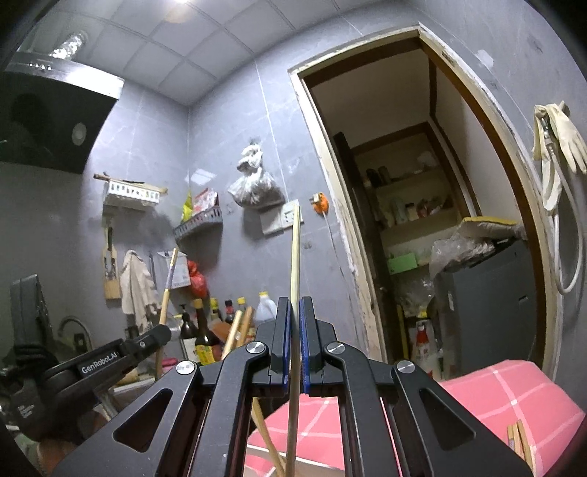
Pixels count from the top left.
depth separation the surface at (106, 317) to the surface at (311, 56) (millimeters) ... 222
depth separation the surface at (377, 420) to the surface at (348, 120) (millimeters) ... 1613
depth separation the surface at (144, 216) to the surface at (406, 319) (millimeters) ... 731
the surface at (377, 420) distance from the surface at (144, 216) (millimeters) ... 1098
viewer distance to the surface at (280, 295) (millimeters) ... 825
